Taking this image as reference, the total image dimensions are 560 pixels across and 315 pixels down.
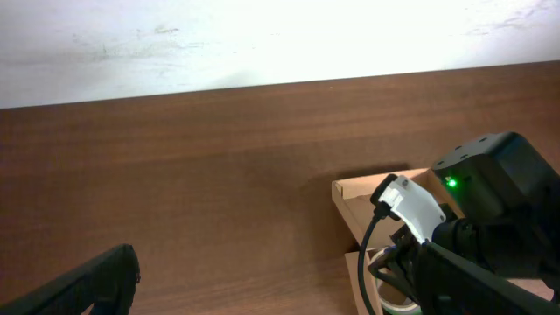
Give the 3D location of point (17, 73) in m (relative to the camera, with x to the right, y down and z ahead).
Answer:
(-0.465, -0.148, 0.495)

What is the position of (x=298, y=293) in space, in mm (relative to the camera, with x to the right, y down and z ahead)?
(30, 233, 486)

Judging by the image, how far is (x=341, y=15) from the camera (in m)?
0.48

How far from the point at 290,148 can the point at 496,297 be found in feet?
1.72

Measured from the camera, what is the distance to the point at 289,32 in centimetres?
50.4

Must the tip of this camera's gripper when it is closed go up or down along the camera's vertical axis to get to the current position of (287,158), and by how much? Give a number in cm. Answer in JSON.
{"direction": "up", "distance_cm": 3.2}

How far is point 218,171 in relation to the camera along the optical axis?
0.56 m

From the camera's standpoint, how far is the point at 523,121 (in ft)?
2.13

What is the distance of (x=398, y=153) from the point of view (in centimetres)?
59.6

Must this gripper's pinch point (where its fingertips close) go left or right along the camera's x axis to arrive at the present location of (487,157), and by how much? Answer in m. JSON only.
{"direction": "right", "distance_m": 0.158}

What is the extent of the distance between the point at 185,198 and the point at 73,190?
0.21 m

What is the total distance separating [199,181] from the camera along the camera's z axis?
545mm

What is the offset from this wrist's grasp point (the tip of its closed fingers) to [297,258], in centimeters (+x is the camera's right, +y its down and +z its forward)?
(2.9, 14.6, 41.1)

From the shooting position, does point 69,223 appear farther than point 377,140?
No

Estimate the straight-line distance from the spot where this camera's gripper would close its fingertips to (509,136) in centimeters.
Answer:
22.3

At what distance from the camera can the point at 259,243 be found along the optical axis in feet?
1.68

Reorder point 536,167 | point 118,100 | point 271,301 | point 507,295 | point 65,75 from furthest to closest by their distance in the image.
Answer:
point 118,100
point 65,75
point 271,301
point 536,167
point 507,295

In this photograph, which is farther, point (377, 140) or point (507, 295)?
point (377, 140)

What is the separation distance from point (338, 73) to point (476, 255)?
47.4cm

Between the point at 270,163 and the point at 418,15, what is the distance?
1.261 feet

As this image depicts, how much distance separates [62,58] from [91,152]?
17.5 centimetres

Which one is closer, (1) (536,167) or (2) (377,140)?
(1) (536,167)

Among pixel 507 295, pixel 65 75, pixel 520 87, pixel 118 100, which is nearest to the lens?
pixel 507 295

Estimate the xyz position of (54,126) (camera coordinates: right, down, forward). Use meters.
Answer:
(-0.455, -0.063, 0.564)

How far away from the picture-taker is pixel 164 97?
605mm

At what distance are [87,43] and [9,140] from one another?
27.8 centimetres

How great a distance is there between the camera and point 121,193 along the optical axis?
1.725 ft
